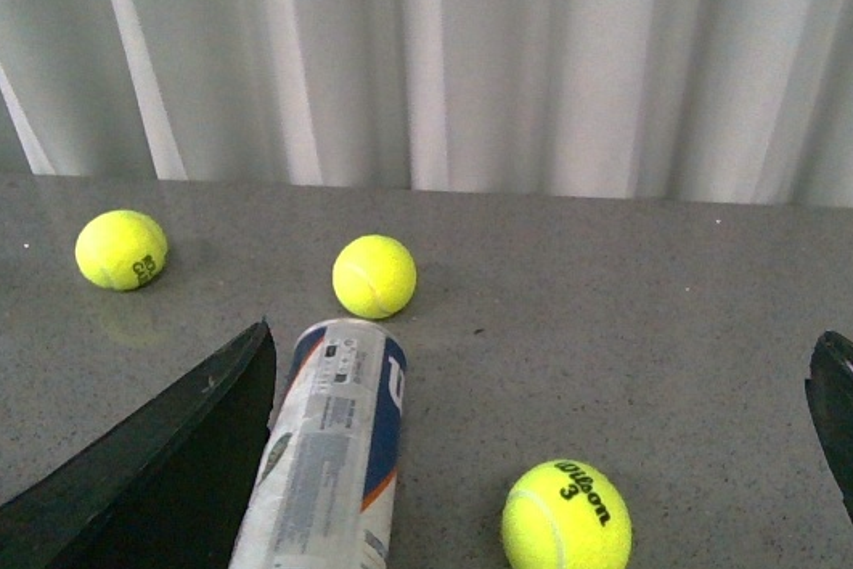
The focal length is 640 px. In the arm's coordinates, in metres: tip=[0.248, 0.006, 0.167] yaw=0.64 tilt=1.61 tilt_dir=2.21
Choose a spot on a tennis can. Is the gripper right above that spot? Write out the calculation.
Tennis can: pixel (331, 465)
Where the gripper would land: below the picture
Error right in the picture ≈ -0.083 m
Error up in the picture ≈ 0.136 m
Picture right, in the arm's axes = (cos(yaw), sin(yaw)) = (cos(0.64), sin(0.64)) = (0.802, 0.597)
Picture up, in the arm's axes = (-sin(yaw), cos(yaw)) = (-0.597, 0.802)
Move = error right × picture right + error up × picture up = -0.083 × (0.802, 0.597) + 0.136 × (-0.597, 0.802) = (-0.148, 0.060) m
Goal = tip + move = (0.248, 0.006) + (-0.148, 0.060) = (0.100, 0.066) m
Length of the move = √((-0.148)² + 0.060²) = 0.160 m
Lined up (within 0.02 m)? 0.160 ≥ 0.02, so no
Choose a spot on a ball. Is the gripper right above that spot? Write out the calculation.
Ball: pixel (567, 519)
Where the gripper would land: below the picture
Error right in the picture ≈ 0.031 m
Error up in the picture ≈ 0.123 m
Picture right, in the arm's axes = (cos(yaw), sin(yaw)) = (cos(0.64), sin(0.64)) = (0.802, 0.597)
Picture up, in the arm's axes = (-sin(yaw), cos(yaw)) = (-0.597, 0.802)
Move = error right × picture right + error up × picture up = 0.031 × (0.802, 0.597) + 0.123 × (-0.597, 0.802) = (-0.049, 0.117) m
Goal = tip + move = (0.248, 0.006) + (-0.049, 0.117) = (0.199, 0.123) m
Length of the move = √((-0.049)² + 0.117²) = 0.127 m
Lined up (within 0.02 m)? 0.127 ≥ 0.02, so no
